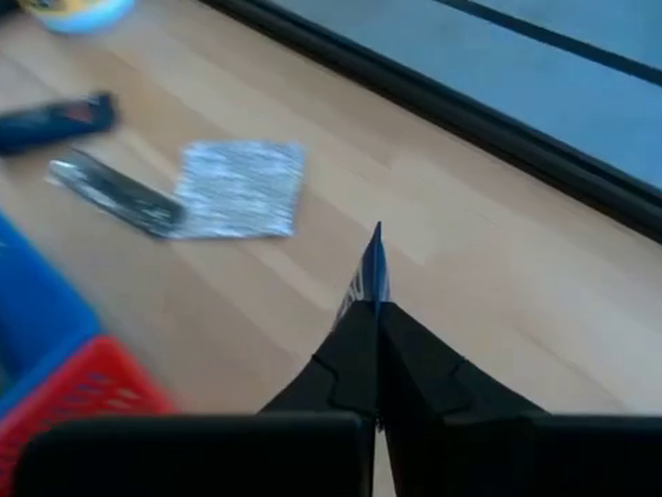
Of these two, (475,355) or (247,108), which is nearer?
(475,355)

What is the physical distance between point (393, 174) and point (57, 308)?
236 mm

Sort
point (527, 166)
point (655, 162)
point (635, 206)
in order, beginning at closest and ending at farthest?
point (635, 206), point (527, 166), point (655, 162)

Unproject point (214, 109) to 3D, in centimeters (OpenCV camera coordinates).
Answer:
(-9.4, -11.2, 36.2)

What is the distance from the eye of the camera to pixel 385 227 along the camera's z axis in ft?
0.955

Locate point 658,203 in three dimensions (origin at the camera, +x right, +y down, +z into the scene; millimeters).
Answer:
(194, -27, 262)

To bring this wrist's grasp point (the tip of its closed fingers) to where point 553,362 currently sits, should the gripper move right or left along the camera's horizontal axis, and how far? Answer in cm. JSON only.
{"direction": "right", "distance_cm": 10.8}

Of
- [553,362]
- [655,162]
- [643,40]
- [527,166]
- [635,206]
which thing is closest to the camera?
[553,362]

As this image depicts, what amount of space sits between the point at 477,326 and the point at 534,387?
0.042 m

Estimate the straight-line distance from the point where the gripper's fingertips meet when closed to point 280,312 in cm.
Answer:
16.8

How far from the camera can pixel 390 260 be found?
0.915ft

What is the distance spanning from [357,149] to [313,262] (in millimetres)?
95

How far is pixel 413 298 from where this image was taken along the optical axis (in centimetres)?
26.5

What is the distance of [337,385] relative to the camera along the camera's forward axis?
0.066 meters

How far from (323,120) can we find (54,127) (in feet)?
0.700

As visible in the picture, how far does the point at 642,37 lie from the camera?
4.582ft

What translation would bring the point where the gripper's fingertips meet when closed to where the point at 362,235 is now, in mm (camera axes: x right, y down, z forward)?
(9, -26, 181)

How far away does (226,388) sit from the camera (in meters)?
0.253

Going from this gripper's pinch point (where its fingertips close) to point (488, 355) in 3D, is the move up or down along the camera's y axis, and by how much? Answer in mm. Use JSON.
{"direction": "down", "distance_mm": 41}

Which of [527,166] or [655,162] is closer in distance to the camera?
[527,166]

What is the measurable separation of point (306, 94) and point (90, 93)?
7.64 inches

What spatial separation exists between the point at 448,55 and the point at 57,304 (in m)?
1.473

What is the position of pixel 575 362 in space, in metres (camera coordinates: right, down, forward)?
(0.131, 0.061, 0.237)

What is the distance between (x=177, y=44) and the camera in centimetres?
40.8

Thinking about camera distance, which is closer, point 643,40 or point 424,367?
point 424,367

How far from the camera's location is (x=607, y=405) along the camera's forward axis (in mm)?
226

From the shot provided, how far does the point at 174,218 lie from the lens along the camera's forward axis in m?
0.311
